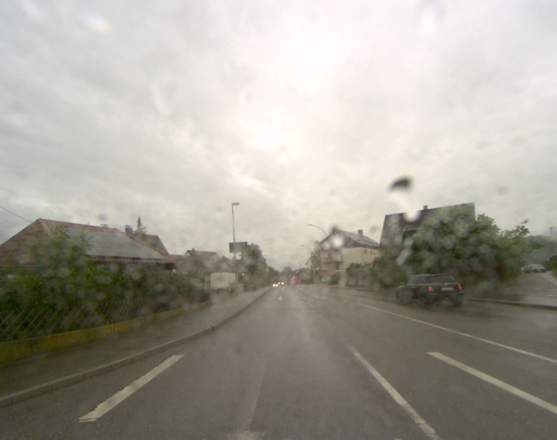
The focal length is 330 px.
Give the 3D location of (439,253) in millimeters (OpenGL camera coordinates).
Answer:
(10597, -2236, -21139)

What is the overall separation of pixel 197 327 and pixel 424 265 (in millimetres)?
18124

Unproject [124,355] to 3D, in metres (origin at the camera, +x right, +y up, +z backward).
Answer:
(-3.31, -2.92, -6.78)

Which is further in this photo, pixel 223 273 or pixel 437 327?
pixel 223 273

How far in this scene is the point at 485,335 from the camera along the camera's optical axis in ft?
25.6

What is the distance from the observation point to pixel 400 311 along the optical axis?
13.1m

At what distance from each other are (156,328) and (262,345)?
4.48m

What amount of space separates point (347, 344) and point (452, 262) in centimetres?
1593

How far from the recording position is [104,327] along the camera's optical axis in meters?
8.52

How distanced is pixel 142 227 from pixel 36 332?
41071 millimetres

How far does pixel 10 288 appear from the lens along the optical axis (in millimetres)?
6684

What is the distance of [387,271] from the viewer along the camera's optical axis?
1110 inches

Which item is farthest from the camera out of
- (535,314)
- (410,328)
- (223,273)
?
(223,273)

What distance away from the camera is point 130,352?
697 cm

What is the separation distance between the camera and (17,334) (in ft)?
20.7

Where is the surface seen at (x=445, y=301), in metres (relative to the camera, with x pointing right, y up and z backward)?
(6.46, -3.12, -12.08)

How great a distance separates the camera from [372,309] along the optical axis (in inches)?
556

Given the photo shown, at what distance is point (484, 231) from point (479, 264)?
2.09 metres

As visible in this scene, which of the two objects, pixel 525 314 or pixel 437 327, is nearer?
pixel 437 327

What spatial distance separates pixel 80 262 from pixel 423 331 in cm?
1188

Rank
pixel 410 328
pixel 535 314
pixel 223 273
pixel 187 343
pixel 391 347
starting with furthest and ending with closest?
pixel 223 273 > pixel 535 314 > pixel 410 328 > pixel 187 343 > pixel 391 347

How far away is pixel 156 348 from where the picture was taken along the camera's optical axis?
7216 millimetres

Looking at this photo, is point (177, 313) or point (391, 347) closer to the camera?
point (391, 347)
